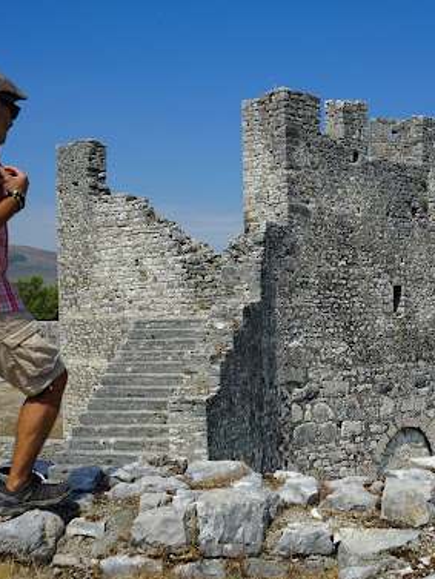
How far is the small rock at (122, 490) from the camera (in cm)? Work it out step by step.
Endpoints: (107, 492), (142, 491)
Actual size: about 26.7 cm
Apparent size = sqrt((142 - 107)^2 + (492 - 491)^2) = 35 px
Focal length: about 760 px
Depth = focal length * actual size / apparent size = 760 * 26.7 / 35 = 579.8 cm
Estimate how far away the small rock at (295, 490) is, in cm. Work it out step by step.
Endpoints: (277, 490), (319, 490)
Actual size: about 33.0 cm
Apparent size = 319 - 277 = 42 px
Depth = focal length * actual size / apparent size = 760 * 33.0 / 42 = 597.1 cm
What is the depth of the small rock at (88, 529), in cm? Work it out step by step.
Endpoints: (66, 526), (105, 529)
Actual size: about 27.1 cm
Apparent size = sqrt((105 - 66)^2 + (529 - 526)^2) = 39 px
Depth = focal length * actual size / apparent size = 760 * 27.1 / 39 = 528.1 cm
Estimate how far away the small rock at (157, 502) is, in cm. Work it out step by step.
Endpoints: (138, 507), (172, 496)
Actual size: about 26.0 cm
Apparent size = sqrt((172 - 138)^2 + (507 - 496)^2) = 36 px
Depth = focal length * actual size / apparent size = 760 * 26.0 / 36 = 548.9 cm
